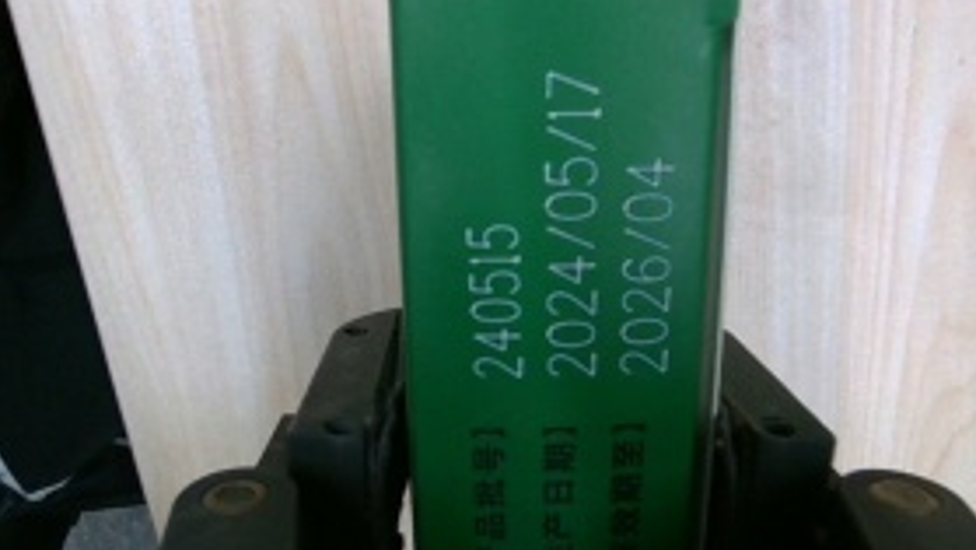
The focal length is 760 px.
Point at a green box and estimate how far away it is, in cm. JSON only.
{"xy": [561, 40], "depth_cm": 6.4}
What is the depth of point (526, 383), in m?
0.073
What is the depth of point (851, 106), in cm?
20.2
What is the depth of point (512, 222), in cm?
6.8
